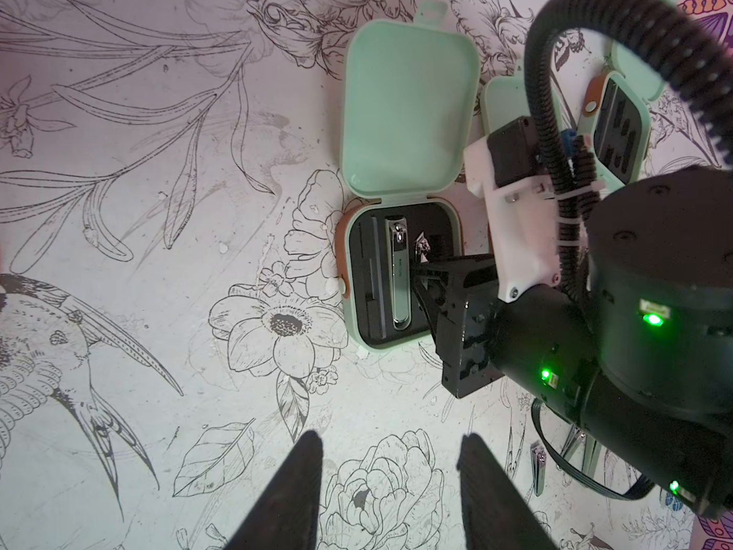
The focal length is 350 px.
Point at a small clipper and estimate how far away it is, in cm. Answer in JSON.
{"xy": [398, 264], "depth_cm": 28.0}
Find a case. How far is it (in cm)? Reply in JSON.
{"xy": [412, 67], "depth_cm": 23.7}
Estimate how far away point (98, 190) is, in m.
0.201
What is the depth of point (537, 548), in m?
0.058
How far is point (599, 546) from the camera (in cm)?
46.7
